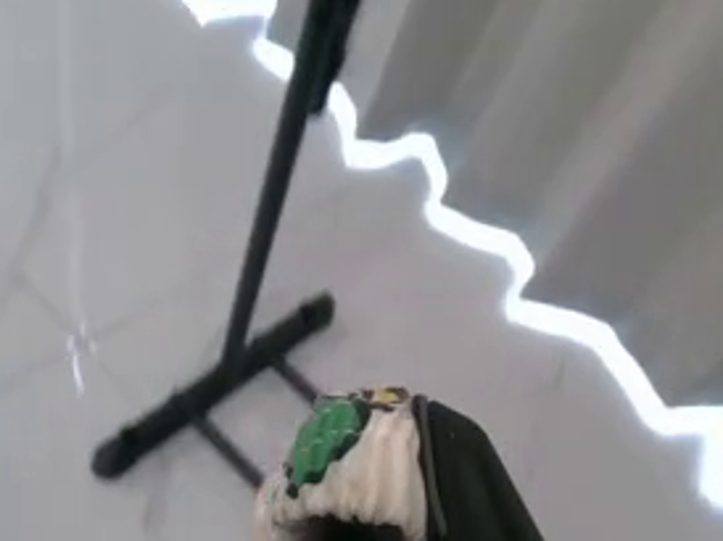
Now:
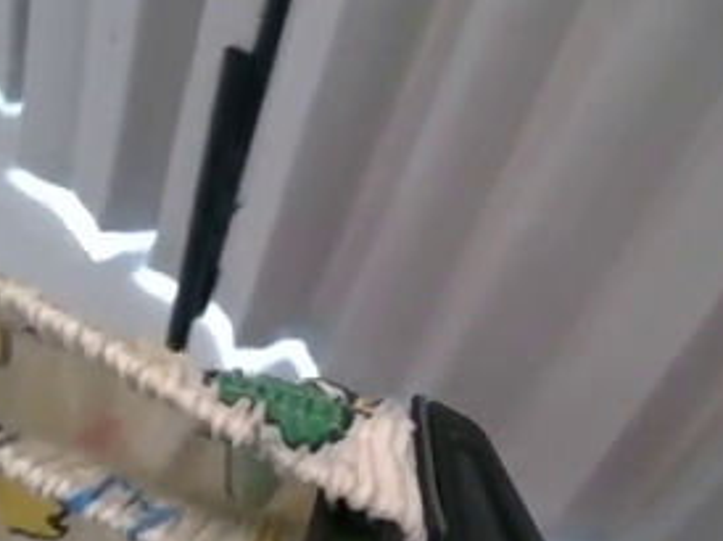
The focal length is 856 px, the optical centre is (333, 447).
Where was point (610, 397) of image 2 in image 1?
out of view
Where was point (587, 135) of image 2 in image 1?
out of view
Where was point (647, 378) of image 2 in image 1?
out of view
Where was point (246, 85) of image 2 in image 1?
out of view
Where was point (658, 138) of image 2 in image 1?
out of view
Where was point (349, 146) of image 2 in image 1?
out of view
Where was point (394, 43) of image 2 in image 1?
out of view
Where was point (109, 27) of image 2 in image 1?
out of view
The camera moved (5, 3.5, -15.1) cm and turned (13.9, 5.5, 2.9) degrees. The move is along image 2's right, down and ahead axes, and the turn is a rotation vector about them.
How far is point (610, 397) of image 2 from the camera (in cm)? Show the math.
Match in image 1: out of view, so can't triangulate
Depth ≈ 119.3 cm
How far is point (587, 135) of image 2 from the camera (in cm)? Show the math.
Match in image 1: out of view, so can't triangulate
Depth ≈ 106.8 cm
